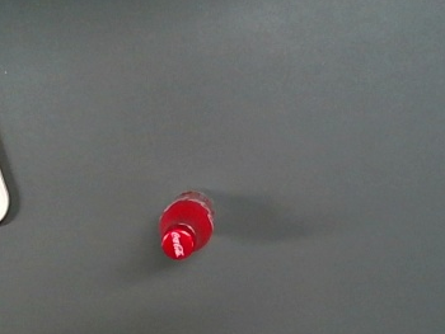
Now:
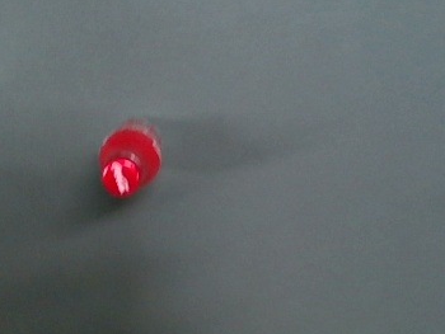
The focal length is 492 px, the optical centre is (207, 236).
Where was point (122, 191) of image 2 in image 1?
[178, 255]
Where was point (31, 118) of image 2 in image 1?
[104, 181]
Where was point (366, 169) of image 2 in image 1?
[402, 255]
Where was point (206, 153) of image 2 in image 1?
[254, 225]
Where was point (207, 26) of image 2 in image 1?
[266, 116]
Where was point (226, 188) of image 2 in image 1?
[269, 259]
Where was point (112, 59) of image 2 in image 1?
[180, 137]
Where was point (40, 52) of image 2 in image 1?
[119, 127]
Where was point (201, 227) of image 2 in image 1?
[242, 293]
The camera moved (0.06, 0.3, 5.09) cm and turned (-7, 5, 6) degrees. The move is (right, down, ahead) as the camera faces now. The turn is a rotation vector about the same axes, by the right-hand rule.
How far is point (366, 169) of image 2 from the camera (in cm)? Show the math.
Match in image 1: (402, 255)
Lens distortion: small
Without the rotation = (402, 255) rotated by (7, -5, -6) degrees = (353, 177)
Parallax in x = 353 - 366 = -13 px
Pixels from centre = 353 - 207 = 146 px
Depth = (focal length × move right - pixels from centre × move ahead) / parallax = (492 × 0.06 - 146 × 5.09) / (-13) = (29.52 - 743.14) / (-13) = -713.62 / (-13) = 54.9 cm
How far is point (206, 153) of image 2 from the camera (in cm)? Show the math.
Match in image 1: (254, 225)
Lens distortion: small
Without the rotation = (254, 225) rotated by (7, -5, -6) degrees = (207, 162)
Parallax in y = 162 - 153 = 9 px, too small to triangulate
Depth ≈ 53.1 cm
